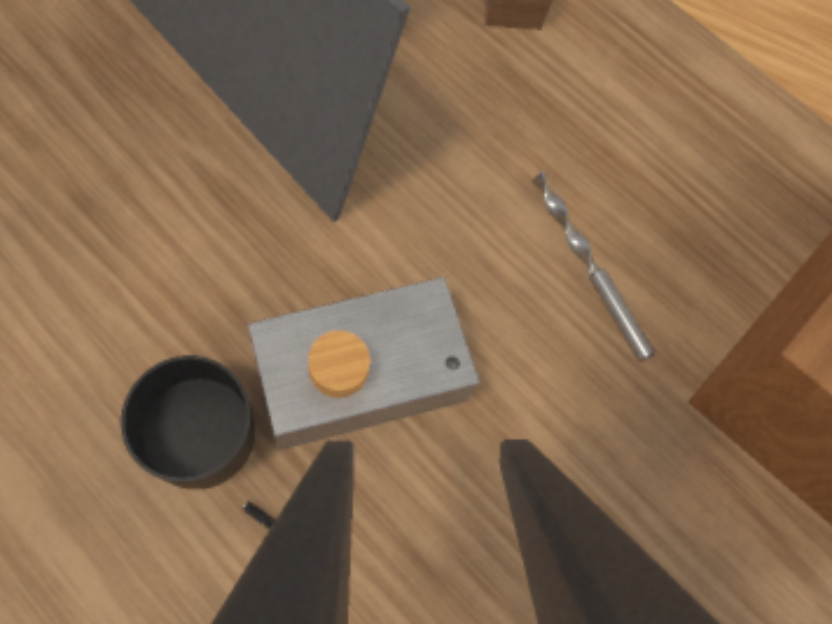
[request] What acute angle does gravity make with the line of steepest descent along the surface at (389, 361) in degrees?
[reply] 90 degrees
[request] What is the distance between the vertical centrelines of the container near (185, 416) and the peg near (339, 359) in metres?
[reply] 0.06 meters
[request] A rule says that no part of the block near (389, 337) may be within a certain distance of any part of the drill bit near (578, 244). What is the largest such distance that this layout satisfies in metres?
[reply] 0.07 meters
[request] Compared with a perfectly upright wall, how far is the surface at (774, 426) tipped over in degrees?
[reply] 0 degrees
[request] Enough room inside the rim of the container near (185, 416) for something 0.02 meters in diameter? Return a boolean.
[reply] true
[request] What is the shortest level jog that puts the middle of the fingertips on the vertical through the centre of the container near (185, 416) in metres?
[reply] 0.08 meters
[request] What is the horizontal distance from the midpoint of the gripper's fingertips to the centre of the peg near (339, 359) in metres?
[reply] 0.05 meters
